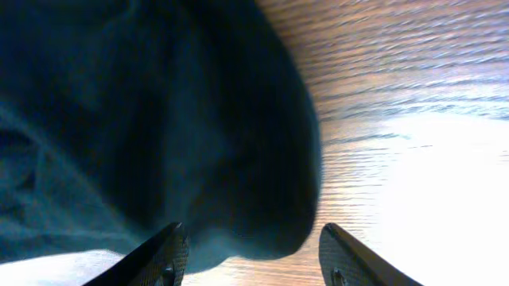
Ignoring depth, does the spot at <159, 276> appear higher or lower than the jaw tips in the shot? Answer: lower
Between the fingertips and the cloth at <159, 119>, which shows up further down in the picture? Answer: the fingertips
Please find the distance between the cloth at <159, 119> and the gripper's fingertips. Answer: 6.2 cm
